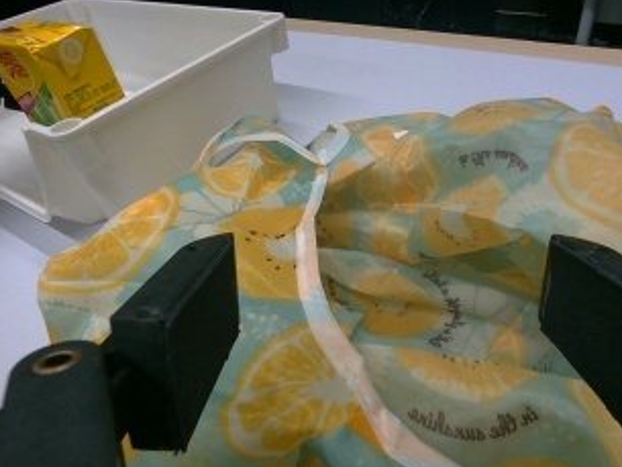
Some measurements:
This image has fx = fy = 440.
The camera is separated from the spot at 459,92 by 0.371 metres.
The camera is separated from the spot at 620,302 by 0.069 metres.
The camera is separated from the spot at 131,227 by 0.149 metres.
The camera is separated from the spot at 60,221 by 0.327 metres.
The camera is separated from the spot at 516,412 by 0.117 metres.
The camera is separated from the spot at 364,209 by 0.215 metres.
